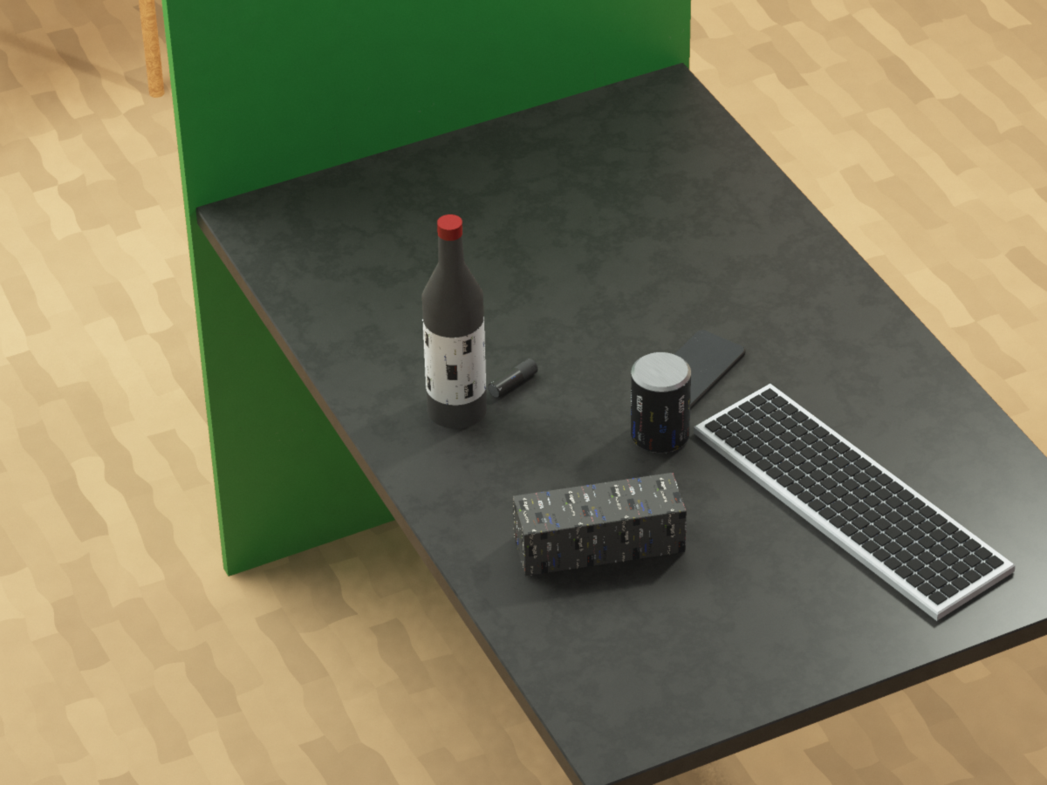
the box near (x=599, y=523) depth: 12 feet.
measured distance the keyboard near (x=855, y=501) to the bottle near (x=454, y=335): 2 feet.
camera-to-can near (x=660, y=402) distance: 13 feet.
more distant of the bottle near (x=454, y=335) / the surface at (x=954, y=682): The surface at (x=954, y=682).
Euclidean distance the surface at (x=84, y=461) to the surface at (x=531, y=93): 3 feet.
